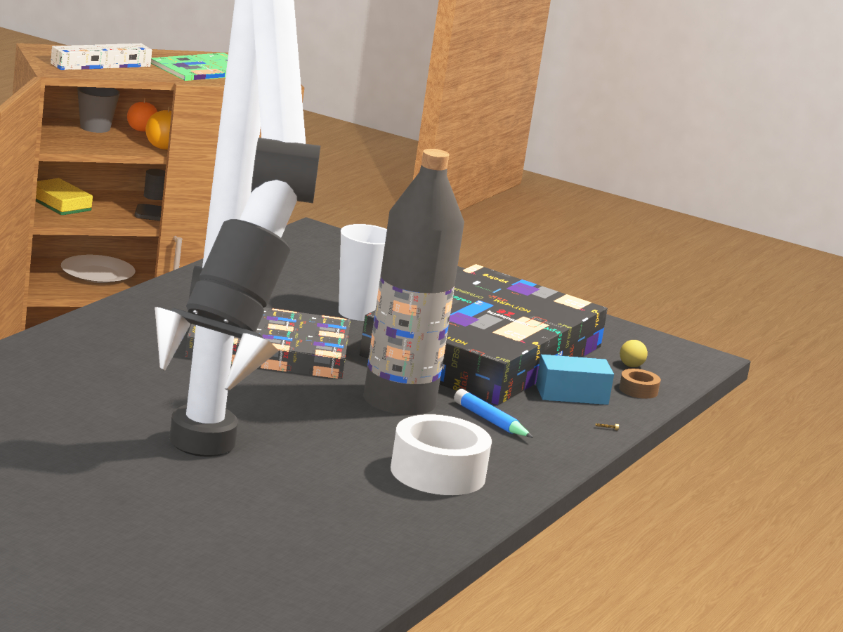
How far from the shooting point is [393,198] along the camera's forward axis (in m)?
6.22

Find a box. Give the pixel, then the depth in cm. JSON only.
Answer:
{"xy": [507, 333], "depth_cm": 280.5}

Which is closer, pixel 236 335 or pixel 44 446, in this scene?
pixel 236 335

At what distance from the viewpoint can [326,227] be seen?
3.25m

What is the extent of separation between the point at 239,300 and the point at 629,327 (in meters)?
1.03

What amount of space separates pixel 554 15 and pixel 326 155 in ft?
2.52

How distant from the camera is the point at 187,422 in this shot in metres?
2.48

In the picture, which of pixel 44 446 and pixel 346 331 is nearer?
pixel 44 446

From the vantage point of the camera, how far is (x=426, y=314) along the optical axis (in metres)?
2.62

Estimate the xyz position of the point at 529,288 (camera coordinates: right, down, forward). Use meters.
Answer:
(0.141, -0.035, 2.966)

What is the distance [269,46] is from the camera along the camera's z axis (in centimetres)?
225.2

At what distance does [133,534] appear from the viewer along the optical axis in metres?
2.29

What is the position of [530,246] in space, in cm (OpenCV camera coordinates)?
(28.8, -18.6, 600.8)

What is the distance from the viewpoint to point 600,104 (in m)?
6.49

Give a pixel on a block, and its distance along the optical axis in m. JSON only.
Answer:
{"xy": [574, 379], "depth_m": 2.762}

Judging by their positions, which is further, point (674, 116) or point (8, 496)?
point (674, 116)

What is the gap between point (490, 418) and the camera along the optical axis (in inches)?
105.15

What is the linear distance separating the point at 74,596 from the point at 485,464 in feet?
1.76

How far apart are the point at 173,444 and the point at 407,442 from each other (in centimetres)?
26.1
